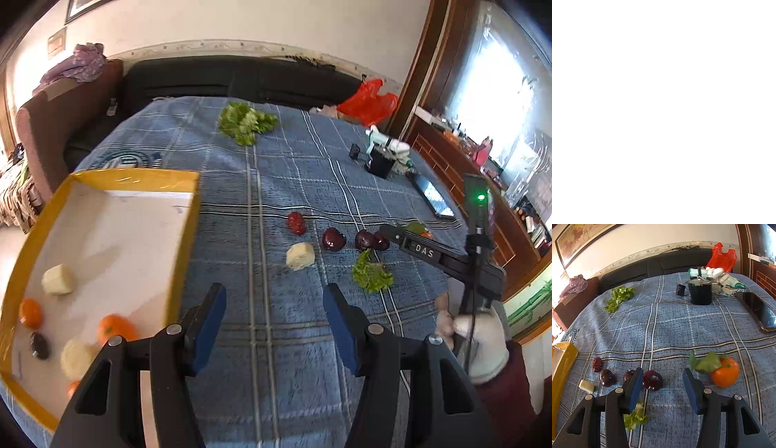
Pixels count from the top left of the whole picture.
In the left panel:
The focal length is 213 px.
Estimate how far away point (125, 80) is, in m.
0.93
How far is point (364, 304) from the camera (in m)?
0.22
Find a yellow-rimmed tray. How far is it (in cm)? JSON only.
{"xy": [192, 220], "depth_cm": 21.7}
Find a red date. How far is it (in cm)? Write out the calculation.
Pixel: (296, 223)
Edges: (290, 212), (301, 235)
Size in the image = √((301 - 290)² + (235 - 212)²) = 25 px
Physical size ≈ 3.2 cm
Distance from the camera = focal length · physical size / size in the image = 213 · 3.2 / 25 = 27.3 cm
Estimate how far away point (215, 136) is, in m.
0.39
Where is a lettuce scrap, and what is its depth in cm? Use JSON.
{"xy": [372, 272], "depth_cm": 23.9}
